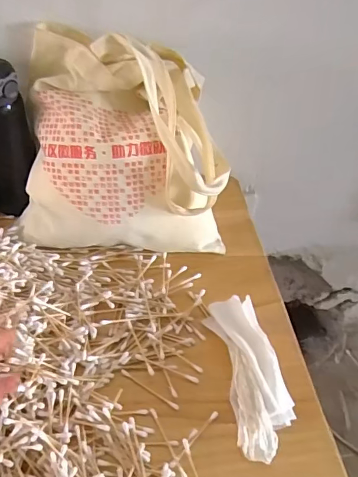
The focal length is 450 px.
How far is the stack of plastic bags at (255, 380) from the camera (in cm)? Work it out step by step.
Opposite edges: (225, 299), (270, 463)
Physical size ~ 18.1 cm
Size in pixels = sqrt((270 - 225)**2 + (463 - 299)**2) = 170 px
Depth = focal length * physical size / size in pixels = 450 * 18.1 / 170 = 47.9 cm
